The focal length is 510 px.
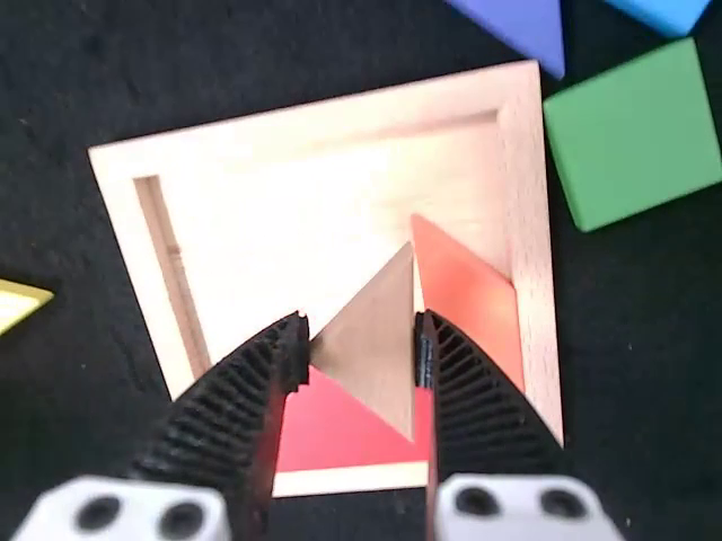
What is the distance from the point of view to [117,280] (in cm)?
16.9

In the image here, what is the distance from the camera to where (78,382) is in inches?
7.25

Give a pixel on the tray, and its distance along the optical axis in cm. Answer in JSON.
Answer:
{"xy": [317, 118], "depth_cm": 13.7}

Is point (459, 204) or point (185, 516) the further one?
point (459, 204)

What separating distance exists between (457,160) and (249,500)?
3.86 inches

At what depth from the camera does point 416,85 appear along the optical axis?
13.1 centimetres

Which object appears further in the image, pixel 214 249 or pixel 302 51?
pixel 214 249

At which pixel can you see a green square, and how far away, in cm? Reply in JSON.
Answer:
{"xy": [632, 129], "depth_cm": 13.0}

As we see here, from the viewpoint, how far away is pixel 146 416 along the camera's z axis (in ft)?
0.607

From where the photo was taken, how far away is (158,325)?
16.5 cm

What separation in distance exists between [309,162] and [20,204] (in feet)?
0.315

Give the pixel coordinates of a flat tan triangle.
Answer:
(378, 373)

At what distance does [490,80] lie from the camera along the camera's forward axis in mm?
128

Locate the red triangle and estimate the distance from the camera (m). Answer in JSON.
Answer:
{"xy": [333, 441], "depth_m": 0.169}

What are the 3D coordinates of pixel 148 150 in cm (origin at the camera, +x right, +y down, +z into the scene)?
(-5.9, -3.2, 14.6)

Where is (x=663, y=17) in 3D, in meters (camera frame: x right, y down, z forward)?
(0.074, -0.059, 0.123)

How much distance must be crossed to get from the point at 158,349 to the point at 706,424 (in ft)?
0.575

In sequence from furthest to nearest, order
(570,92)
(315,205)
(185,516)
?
(315,205) > (570,92) > (185,516)

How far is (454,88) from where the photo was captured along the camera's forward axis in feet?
0.425

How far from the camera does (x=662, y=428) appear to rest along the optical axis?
16.2cm

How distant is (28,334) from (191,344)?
2.41 inches
